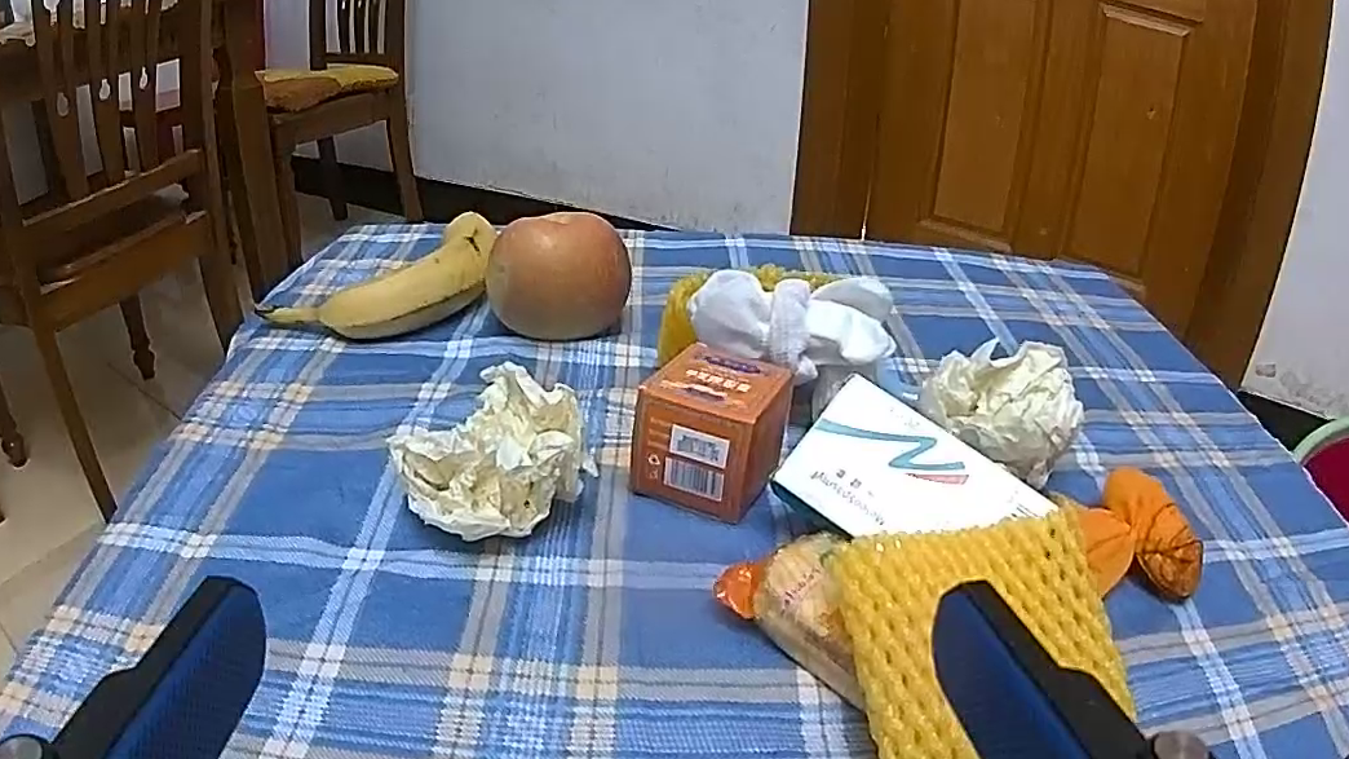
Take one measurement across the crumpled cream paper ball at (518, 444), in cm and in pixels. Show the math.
True span: about 6.8 cm
Edges: (416, 515), (578, 404)
Span in pixels = sqrt((578 - 416)^2 + (515 - 404)^2) = 196 px
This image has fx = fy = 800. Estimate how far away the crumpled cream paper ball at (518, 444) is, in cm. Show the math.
Distance = focal length * true span / span in pixels = 800 * 6.8 / 196 = 27.8 cm
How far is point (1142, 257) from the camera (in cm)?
135.6
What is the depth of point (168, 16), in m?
0.914
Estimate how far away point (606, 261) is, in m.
0.378
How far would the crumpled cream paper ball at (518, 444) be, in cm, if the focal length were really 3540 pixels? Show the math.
Distance = focal length * true span / span in pixels = 3540 * 6.8 / 196 = 122.8 cm
